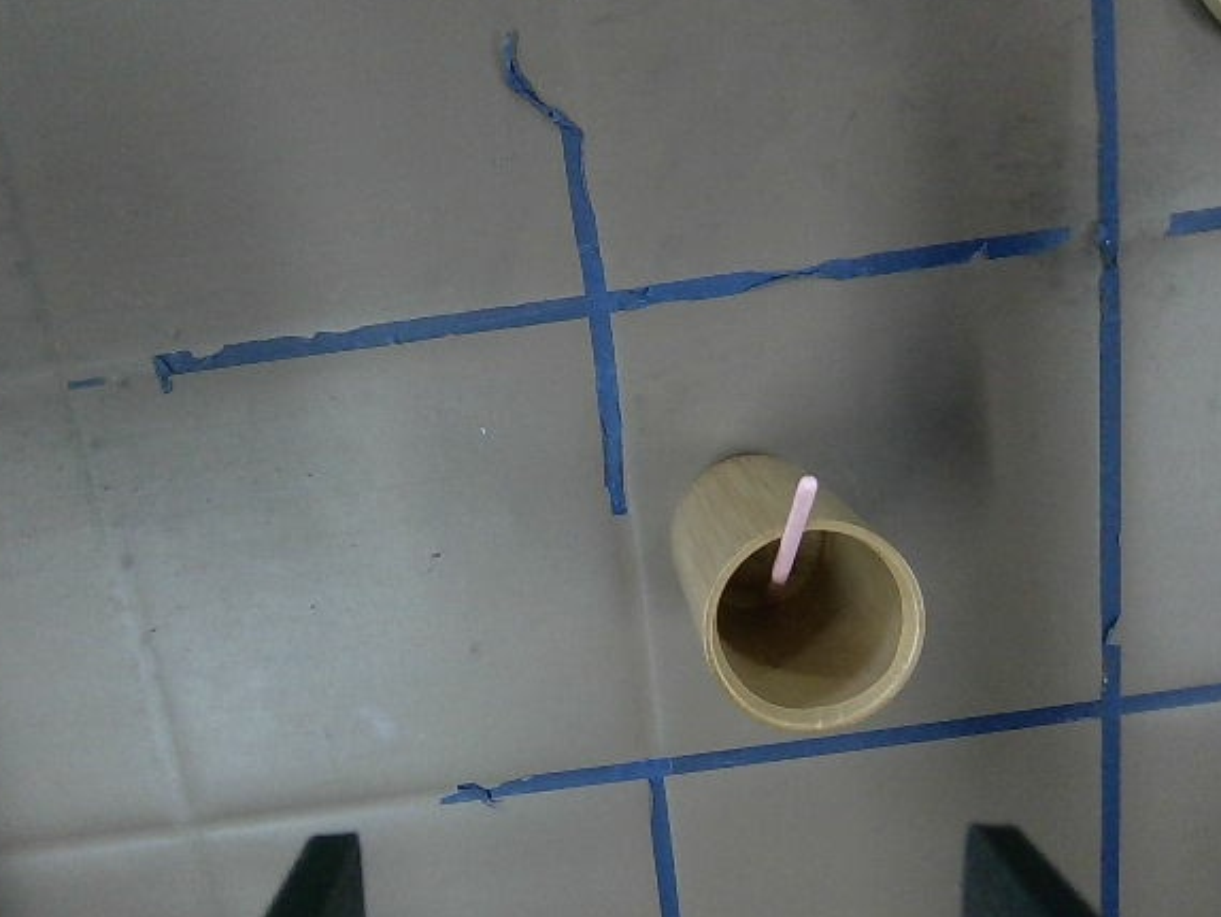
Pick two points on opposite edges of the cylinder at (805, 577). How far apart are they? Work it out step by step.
Physical span ≈ 7.7 cm
Opposite edges: (713, 670), (862, 521)
Span in pixels = √((862 − 713)² + (670 − 521)²) = 211 px
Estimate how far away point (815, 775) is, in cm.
51.3
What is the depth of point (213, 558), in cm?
48.0
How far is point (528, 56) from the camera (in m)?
0.427
